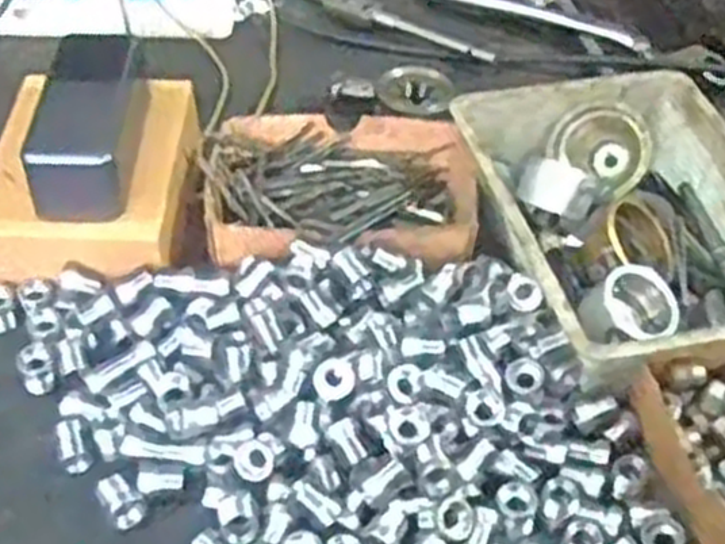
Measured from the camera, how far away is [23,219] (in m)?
0.616

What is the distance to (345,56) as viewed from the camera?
0.880 m

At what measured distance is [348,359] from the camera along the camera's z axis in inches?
22.01

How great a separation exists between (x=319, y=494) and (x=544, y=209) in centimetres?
25.1

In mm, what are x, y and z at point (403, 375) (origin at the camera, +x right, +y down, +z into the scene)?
(22, 56, 563)

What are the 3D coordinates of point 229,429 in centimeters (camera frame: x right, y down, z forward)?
(-7.2, 8.5, 56.4)

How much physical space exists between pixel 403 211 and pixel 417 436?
0.191 m

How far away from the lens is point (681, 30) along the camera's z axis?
3.157ft

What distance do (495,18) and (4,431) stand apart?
1.847ft

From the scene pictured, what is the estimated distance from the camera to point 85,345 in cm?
61.4

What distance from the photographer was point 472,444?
55.1 centimetres

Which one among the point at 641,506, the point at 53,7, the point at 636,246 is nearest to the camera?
the point at 641,506

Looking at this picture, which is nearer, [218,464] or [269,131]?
[218,464]

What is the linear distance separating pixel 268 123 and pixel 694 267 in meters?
0.297

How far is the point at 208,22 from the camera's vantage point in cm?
88.6

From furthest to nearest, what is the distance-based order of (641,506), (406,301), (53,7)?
(53,7) → (406,301) → (641,506)

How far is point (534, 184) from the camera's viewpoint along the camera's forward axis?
2.195 ft

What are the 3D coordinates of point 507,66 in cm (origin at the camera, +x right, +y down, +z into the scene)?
(11.9, -16.7, 84.8)

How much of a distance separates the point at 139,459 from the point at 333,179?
241 millimetres

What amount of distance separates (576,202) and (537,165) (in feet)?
0.113

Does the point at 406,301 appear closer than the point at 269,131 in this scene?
Yes

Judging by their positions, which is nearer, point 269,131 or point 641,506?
point 641,506

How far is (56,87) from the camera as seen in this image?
65.2cm
